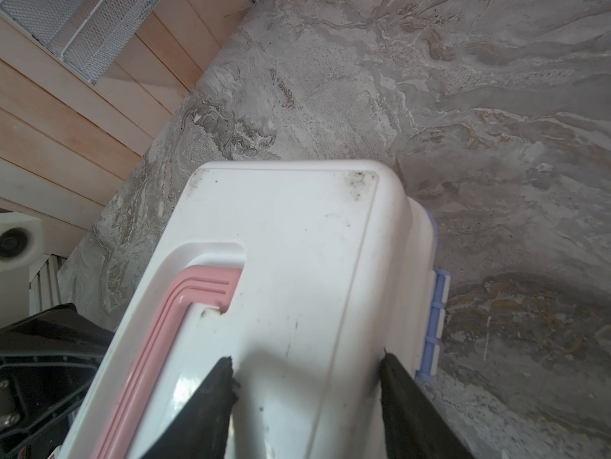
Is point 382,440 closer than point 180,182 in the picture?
Yes

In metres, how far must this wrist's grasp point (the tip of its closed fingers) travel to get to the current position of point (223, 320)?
0.037

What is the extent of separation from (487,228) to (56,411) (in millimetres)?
310

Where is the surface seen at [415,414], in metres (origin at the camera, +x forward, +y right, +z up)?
(0.068, 0.029, -0.045)

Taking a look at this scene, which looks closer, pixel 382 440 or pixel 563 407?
pixel 382 440

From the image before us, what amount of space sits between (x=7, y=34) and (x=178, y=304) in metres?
0.596

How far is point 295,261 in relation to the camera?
0.334ft

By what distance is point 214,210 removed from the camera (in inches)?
5.40

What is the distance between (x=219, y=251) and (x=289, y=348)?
0.206 feet

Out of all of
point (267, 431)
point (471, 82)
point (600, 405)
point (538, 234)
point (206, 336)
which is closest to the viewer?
point (267, 431)

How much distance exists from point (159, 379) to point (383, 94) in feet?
1.014

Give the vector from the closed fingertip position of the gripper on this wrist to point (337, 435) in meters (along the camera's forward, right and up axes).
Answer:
(-0.018, 0.012, -0.008)

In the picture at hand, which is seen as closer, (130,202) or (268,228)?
(268,228)

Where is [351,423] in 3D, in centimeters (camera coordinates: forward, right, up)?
(7.9, 1.4, -5.5)

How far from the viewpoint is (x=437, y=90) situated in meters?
0.256

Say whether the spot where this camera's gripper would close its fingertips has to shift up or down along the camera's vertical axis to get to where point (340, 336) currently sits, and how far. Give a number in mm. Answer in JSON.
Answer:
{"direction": "up", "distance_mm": 17}

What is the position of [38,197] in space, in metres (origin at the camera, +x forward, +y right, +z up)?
(0.505, -0.541, 0.061)

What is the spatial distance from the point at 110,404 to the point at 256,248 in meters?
0.107

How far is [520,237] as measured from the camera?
180mm

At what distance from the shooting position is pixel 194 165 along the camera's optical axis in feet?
1.372

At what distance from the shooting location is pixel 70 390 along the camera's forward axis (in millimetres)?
160

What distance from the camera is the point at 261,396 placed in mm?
88

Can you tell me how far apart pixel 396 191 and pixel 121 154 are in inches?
26.42

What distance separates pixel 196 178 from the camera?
15.7cm

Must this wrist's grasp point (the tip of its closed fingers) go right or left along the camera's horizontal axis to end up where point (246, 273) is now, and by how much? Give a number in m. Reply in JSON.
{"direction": "left", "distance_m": 0.023}

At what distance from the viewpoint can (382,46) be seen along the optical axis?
0.317 metres

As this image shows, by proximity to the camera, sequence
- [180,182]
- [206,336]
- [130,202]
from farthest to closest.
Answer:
[130,202] > [180,182] > [206,336]
